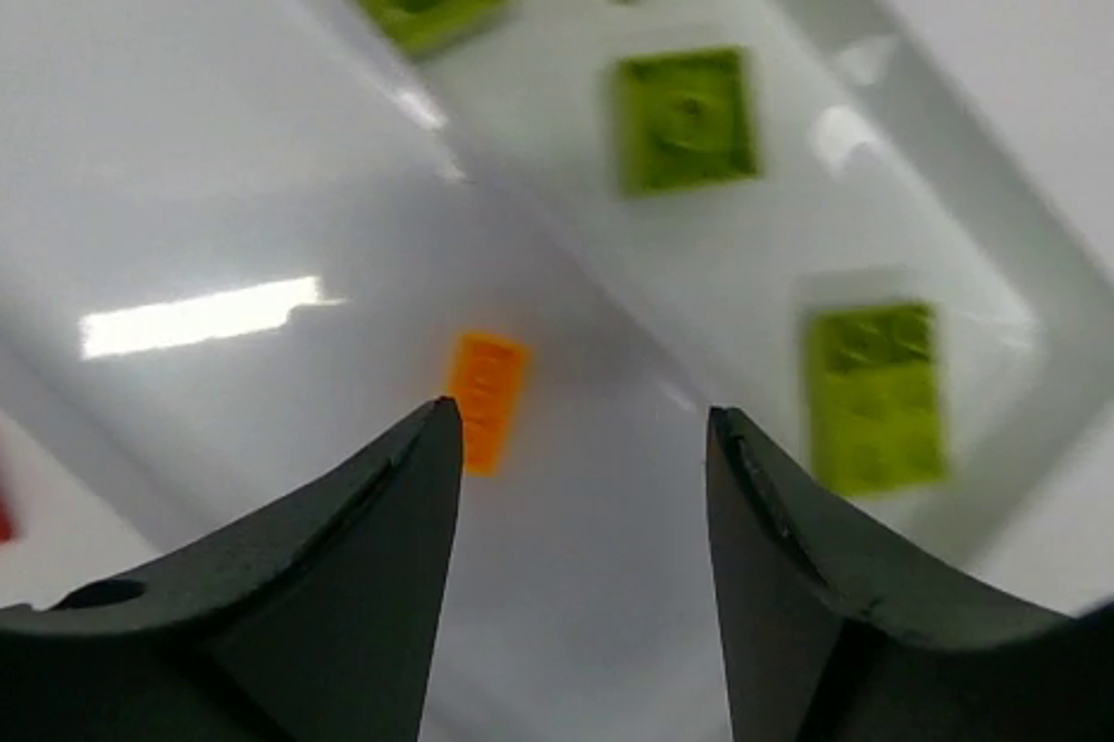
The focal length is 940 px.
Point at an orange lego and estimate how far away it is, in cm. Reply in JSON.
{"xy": [487, 399], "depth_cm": 21.8}
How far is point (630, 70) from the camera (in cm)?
21.4
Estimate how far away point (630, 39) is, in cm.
23.2
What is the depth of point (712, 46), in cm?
23.7
